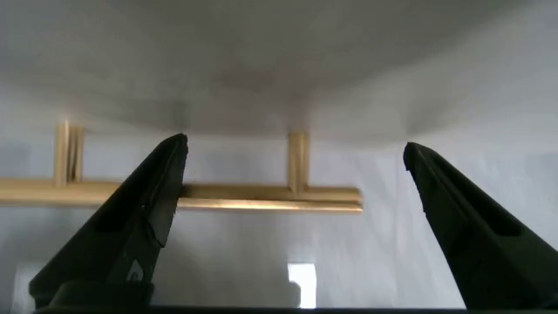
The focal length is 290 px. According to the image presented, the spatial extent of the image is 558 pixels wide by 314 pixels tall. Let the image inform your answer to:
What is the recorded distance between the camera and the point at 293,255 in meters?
0.534

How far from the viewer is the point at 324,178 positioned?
519mm

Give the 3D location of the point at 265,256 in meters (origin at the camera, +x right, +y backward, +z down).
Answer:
(-0.023, -0.533, 0.189)

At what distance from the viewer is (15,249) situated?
1.637 ft

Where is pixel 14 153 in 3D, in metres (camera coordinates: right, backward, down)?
(-0.442, -0.473, -0.005)

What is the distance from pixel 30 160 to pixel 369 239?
612 mm

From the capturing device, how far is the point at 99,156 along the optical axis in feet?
1.639

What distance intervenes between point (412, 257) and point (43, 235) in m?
0.680

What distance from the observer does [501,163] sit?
1.667ft

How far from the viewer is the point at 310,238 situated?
1.752ft

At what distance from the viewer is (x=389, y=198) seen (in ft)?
1.749

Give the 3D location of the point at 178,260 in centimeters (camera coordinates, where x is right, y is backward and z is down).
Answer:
(-18.5, -52.7, 19.4)

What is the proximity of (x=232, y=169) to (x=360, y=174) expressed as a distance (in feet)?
0.770

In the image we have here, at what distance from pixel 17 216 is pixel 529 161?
0.918m

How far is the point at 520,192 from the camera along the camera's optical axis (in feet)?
1.676

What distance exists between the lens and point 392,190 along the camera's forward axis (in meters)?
0.531

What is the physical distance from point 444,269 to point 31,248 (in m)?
0.760

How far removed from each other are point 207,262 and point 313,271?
0.199 m
